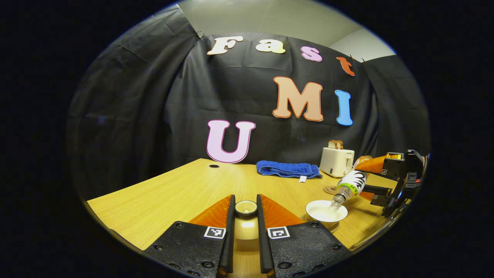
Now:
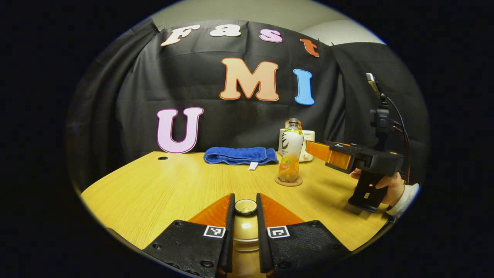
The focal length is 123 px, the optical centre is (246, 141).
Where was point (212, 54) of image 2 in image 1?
[262, 70]
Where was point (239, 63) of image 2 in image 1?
[289, 82]
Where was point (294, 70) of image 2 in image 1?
[335, 91]
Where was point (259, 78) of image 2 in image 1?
[306, 99]
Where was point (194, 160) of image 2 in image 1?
[244, 171]
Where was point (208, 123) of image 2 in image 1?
[259, 138]
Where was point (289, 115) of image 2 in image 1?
[331, 135]
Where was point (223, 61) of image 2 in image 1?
[275, 79]
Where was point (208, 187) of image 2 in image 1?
[271, 195]
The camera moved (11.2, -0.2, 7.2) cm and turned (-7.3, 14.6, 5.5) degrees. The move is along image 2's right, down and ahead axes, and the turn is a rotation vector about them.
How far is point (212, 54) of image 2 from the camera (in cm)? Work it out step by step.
Same point in image 1: (262, 70)
Lens distortion: too large to triangulate
Depth ~ 65.1 cm
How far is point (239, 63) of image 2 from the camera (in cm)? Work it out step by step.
Same point in image 1: (289, 82)
Lens distortion: too large to triangulate
Depth ~ 68.7 cm
